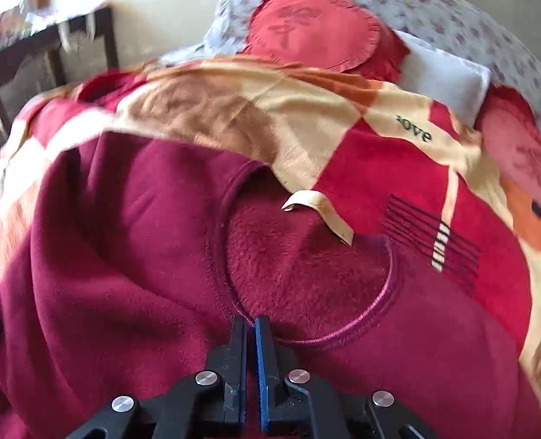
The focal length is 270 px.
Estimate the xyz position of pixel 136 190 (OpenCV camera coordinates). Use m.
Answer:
(-0.083, -0.020, 0.153)

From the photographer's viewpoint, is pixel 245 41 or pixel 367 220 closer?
pixel 367 220

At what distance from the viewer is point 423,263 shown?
0.480 feet

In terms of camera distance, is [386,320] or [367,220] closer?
[386,320]

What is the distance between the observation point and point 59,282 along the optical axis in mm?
106

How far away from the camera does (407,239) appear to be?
0.216 meters

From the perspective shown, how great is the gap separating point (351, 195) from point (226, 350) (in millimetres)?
192

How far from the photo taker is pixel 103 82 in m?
0.367

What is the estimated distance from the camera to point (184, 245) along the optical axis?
13.4 cm

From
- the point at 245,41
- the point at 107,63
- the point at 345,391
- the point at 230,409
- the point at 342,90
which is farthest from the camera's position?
the point at 107,63

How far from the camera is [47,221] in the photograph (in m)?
0.124

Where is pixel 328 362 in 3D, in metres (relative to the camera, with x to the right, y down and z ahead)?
(0.026, 0.060, 0.101)

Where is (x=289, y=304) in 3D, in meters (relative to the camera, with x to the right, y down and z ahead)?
(0.009, 0.038, 0.116)

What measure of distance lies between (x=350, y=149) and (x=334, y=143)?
0.018m

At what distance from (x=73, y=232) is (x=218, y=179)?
9.8cm

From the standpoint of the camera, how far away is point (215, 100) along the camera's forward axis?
26.1 centimetres

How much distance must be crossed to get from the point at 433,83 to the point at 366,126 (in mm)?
338

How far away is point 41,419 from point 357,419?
14.4 centimetres

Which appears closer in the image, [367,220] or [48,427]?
[48,427]

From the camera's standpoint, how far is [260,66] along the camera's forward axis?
1.081 ft

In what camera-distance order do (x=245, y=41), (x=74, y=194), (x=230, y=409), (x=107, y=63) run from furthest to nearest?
(x=107, y=63) → (x=245, y=41) → (x=74, y=194) → (x=230, y=409)

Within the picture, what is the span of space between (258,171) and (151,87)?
0.217 metres

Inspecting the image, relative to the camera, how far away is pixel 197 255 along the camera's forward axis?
132mm
